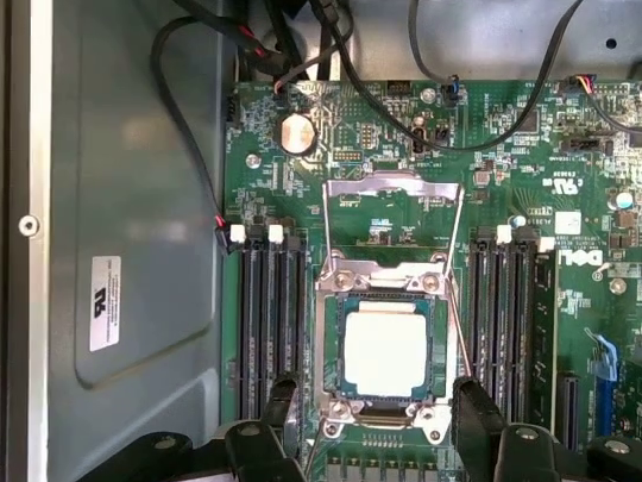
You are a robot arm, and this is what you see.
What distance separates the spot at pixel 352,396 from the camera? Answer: approximately 24.6 cm
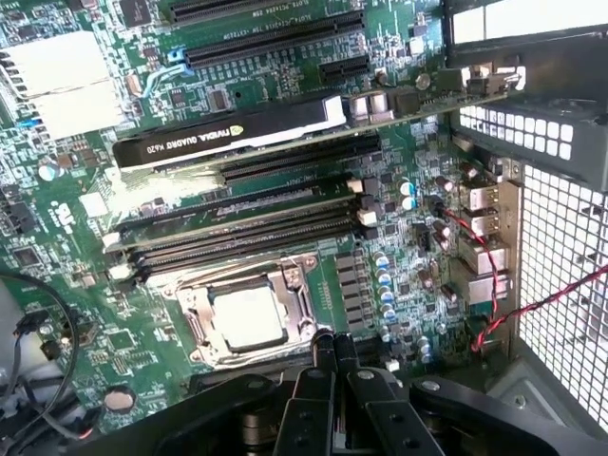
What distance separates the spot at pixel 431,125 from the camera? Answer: approximately 20.9 cm
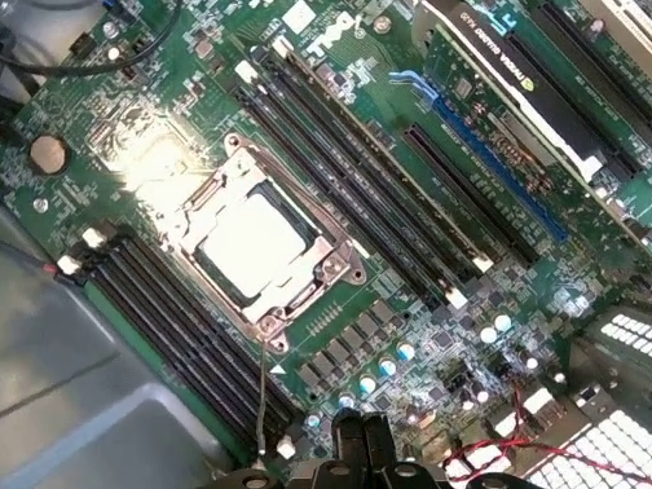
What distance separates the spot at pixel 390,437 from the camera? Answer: approximately 13.0 cm
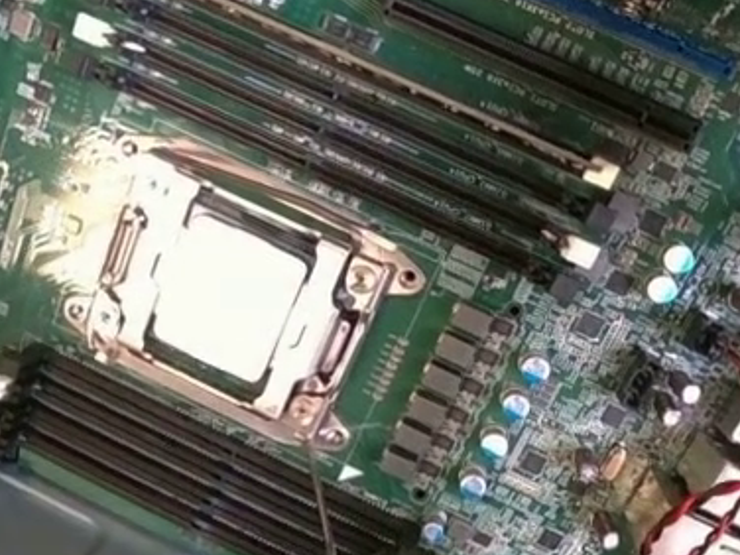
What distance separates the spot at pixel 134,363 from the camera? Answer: approximately 24.9 cm
